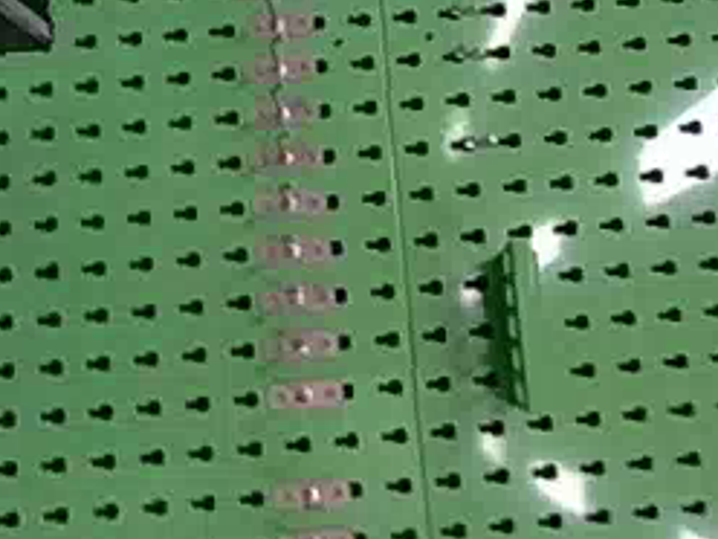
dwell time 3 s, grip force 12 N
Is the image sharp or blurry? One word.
Blurry
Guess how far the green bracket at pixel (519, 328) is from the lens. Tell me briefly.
Looks like 22.4 in.
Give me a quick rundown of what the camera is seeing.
A green panel covered in rows of keyhole-shaped slots fills the view. A column of small metal plates runs down it left of center, and a green bracket-like piece is mounted on the right. A few bright glare patches show on the surface, and a dark object pokes in at the top left corner.
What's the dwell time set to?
The dwell time is set to 3 s.
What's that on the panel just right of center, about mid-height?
A green bracket-like piece
